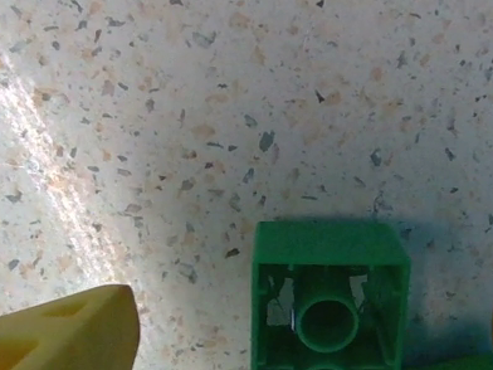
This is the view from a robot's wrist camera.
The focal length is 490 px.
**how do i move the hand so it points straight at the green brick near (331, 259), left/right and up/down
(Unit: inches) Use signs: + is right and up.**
(0.1, 0.2)

